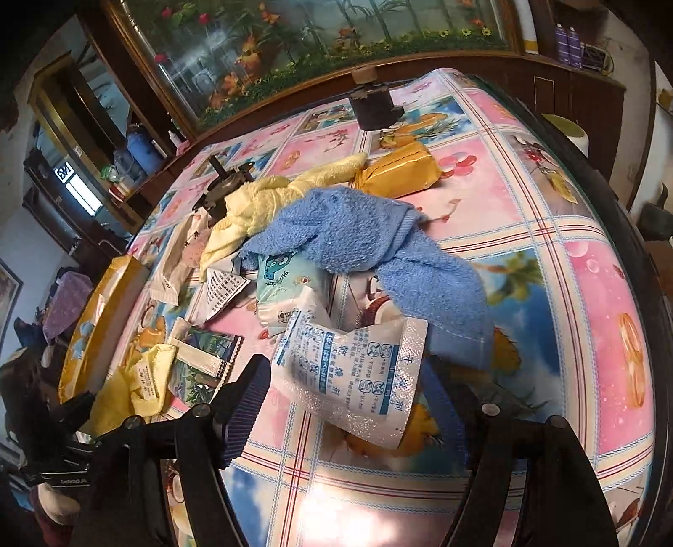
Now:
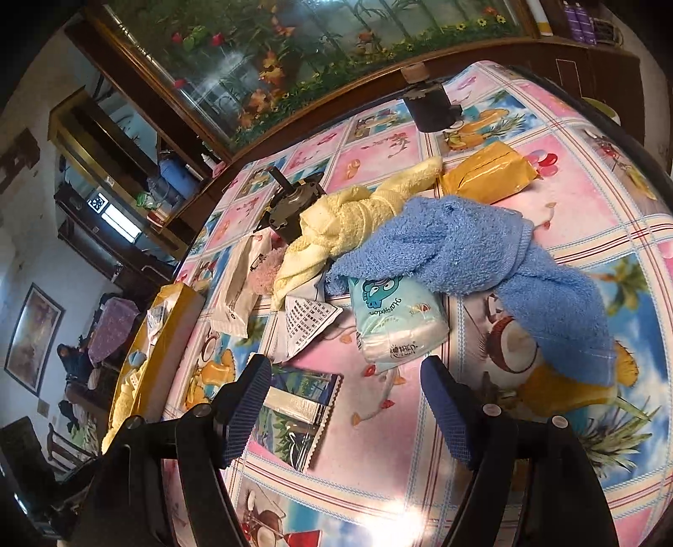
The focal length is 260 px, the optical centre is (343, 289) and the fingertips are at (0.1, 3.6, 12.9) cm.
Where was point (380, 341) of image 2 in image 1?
[270, 307]
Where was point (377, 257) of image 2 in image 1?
[272, 236]
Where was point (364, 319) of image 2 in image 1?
[261, 289]
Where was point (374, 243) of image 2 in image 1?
[273, 225]
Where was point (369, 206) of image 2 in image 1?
[281, 194]
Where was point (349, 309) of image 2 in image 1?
[255, 281]
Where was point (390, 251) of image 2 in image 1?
[281, 231]
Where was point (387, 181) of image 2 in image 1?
[307, 172]
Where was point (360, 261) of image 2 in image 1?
[262, 239]
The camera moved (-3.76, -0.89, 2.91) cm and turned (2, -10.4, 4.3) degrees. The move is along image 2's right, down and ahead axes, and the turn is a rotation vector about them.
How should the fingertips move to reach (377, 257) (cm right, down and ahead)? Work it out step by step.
Same point in image 1: (272, 236)
Lens distortion: small
Corrected for the turn = (272, 236) rotated by (-2, 10.4, -4.3) degrees = (318, 251)
Shift in x = 318 - 377 = -59 px
Pixels from centre = 318 - 343 = -25 px
Depth = (focal length * move right - pixels from centre * move ahead) / shift = (260 * (-3.76) - (-25) * 2.91) / (-59) = (-977.6 - (-72.75)) / (-59) = -904.85 / (-59) = 15.3 cm
Right of the camera = (x - centre x) * depth / focal length = (377 - 343) * 15.3 / 260 = 2.0 cm
Down from the camera = (y - centre y) * depth / focal length = (257 - 289) * 15.3 / 260 = -1.9 cm
Offset = (right, down, depth) - fingertips = (2.0, -1.9, 15.3) - (0.1, 3.6, 12.9) = (1.9, -5.5, 2.4) cm
Between the fingers? no
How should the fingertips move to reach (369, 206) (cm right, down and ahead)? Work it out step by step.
Same point in image 1: (281, 194)
Lens distortion: too large to triangulate
Estimated depth: about 18.0 cm
Right of the camera: about 1.9 cm
Down from the camera: about -6.0 cm
Offset = (right, down, depth) - fingertips = (1.9, -6.0, 18.0) - (0.1, 3.6, 12.9) = (1.8, -9.6, 5.1) cm
Between the fingers? no
